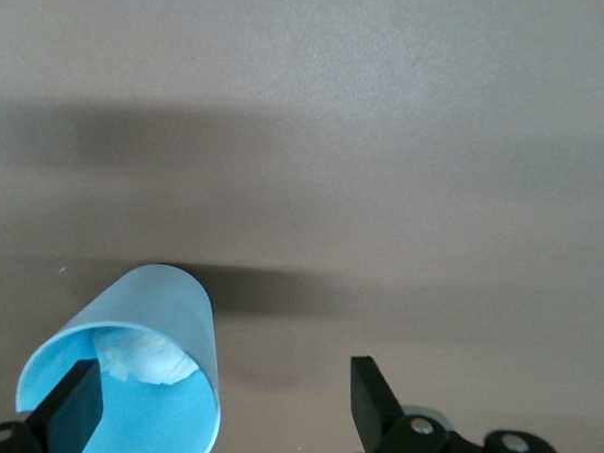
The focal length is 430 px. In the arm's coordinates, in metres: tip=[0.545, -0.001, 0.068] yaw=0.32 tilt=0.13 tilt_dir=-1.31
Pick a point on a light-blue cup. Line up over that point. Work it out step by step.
Light-blue cup: pixel (154, 427)
Going straight down, the gripper lands at: (234, 287)
Error right in the image: about -0.035 m
Error up in the image: about -0.046 m
Image right, in the arm's axes = (cos(yaw), sin(yaw)) = (cos(0.32), sin(0.32)) = (0.949, 0.315)
Image up, in the arm's axes = (-sin(yaw), cos(yaw)) = (-0.315, 0.949)
Move = error right * image right + error up * image up = -0.035 * (0.949, 0.315) + (-0.046) * (-0.315, 0.949) = (-0.019, -0.055) m
Goal = tip + move = (0.545, -0.001) + (-0.019, -0.055) = (0.526, -0.056) m
Distance to move = sqrt((-0.019)^2 + (-0.055)^2) = 0.058 m
Already lined up (within 0.02 m)? 0.058 >= 0.02, so no
